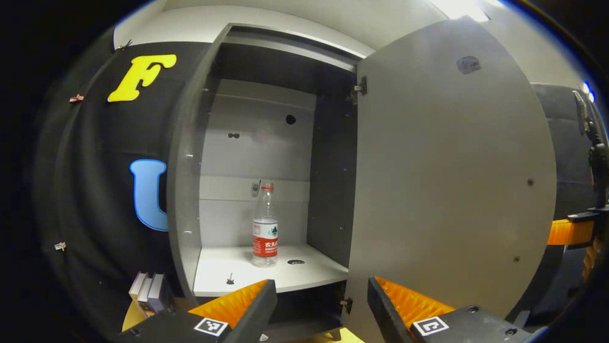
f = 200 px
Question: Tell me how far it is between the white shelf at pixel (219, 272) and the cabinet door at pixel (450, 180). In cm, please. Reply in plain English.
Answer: Looks like 49.6 centimeters.

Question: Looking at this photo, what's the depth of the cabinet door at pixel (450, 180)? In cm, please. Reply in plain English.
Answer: Roughly 22.1 centimeters.

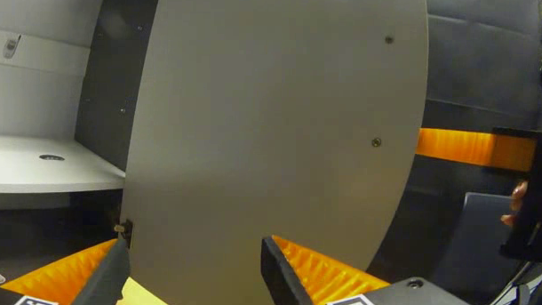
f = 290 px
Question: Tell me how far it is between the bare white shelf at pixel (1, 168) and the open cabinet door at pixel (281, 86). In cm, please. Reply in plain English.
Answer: Looks like 39.0 centimeters.

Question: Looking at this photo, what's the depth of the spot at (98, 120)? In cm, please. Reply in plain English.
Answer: Roughly 47.0 centimeters.

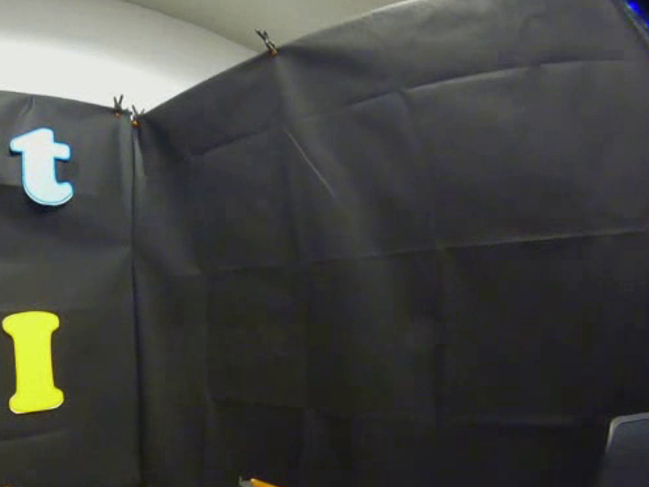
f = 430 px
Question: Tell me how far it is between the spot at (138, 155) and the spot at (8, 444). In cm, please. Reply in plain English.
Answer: Looks like 110.1 centimeters.

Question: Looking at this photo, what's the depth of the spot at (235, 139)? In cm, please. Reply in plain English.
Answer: Roughly 110.2 centimeters.

